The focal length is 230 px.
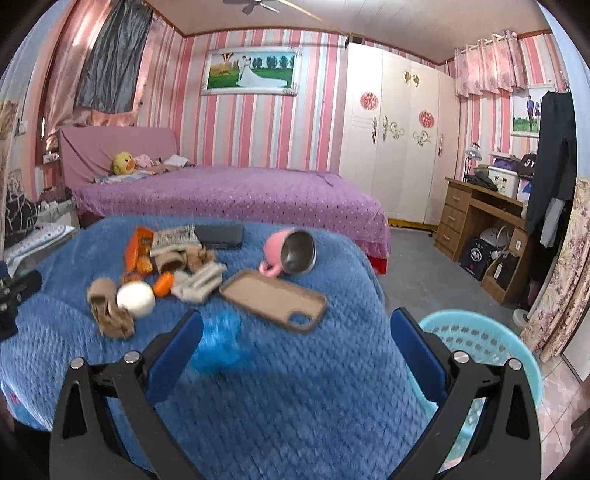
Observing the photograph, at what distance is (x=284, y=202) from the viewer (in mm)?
1083

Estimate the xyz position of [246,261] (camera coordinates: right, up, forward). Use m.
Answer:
(-0.091, -0.035, 0.420)

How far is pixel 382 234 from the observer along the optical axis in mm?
1099

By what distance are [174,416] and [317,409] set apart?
13.2cm

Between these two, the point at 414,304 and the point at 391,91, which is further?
the point at 391,91

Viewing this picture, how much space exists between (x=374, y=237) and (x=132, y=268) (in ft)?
3.453

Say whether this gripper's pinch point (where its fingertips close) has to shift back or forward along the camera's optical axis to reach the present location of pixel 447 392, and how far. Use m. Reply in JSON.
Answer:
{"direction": "back", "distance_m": 0.079}

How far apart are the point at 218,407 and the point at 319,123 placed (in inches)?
121.91

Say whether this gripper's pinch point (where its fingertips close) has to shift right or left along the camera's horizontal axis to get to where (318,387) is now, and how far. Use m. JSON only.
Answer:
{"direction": "right", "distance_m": 0.021}

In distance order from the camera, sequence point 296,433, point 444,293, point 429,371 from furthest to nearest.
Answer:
point 444,293
point 296,433
point 429,371

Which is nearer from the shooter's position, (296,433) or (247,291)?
(296,433)

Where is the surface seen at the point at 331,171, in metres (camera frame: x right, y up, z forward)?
(0.476, 0.937, 2.871)

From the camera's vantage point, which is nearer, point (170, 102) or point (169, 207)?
point (169, 207)

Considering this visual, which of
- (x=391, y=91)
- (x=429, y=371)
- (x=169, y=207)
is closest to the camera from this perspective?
(x=429, y=371)

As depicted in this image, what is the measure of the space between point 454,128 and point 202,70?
350.0 centimetres

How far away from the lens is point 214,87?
2444 mm

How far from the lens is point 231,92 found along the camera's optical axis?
2499 millimetres

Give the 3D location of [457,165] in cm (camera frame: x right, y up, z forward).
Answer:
(210.6, 99.5, 227.4)

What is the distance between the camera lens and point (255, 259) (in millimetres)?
430

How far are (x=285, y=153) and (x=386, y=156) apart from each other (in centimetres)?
130.5

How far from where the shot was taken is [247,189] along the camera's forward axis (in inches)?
46.22

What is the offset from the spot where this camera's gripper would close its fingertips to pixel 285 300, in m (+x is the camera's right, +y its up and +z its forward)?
(-0.016, -0.046, 0.188)

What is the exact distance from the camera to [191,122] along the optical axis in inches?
103.66

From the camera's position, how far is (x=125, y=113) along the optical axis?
59.81 inches

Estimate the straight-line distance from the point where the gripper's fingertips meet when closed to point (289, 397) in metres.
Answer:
0.122

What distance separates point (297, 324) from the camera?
277mm

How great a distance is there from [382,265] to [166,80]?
3.387 meters
